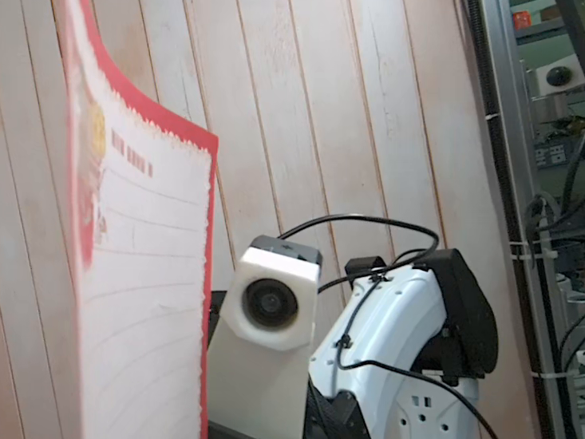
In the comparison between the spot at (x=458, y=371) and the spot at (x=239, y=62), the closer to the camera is the spot at (x=458, y=371).
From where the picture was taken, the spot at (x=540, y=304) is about 80 cm away.
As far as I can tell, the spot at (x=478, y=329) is 56 cm from the camera.
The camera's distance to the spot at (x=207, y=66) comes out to 79 cm.
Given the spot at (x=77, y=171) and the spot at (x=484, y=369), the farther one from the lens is the spot at (x=484, y=369).
